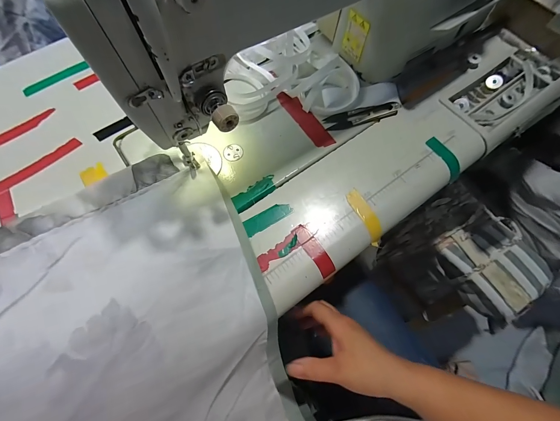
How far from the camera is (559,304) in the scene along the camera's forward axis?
1.013m

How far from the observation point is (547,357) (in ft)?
3.097

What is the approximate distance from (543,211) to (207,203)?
90.3 cm

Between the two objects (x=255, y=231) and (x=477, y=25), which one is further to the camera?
(x=477, y=25)

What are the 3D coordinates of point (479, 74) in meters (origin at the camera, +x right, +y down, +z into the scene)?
(0.292, -0.198, 0.402)

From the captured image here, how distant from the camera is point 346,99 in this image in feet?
1.230

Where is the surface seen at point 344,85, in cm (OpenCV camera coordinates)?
(9.1, -17.5, 38.5)

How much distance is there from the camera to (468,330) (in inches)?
38.05

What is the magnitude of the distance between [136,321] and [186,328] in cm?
4.5

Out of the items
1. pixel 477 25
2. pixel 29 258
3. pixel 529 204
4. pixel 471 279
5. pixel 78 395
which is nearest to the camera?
pixel 78 395

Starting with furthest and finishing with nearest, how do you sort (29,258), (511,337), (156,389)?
(511,337)
(29,258)
(156,389)

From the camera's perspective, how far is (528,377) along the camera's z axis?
0.906 metres

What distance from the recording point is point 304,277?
294 millimetres

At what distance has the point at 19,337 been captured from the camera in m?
0.229

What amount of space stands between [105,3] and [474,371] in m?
1.189

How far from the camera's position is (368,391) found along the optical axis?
0.907 ft

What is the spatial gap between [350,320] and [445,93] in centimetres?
33.4

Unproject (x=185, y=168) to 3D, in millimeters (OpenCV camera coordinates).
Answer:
(-117, -52, 337)

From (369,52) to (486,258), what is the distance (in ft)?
1.790

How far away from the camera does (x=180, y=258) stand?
0.273 metres

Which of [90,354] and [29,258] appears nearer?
[90,354]

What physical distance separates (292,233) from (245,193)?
0.074 meters

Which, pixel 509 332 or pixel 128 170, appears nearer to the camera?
pixel 128 170
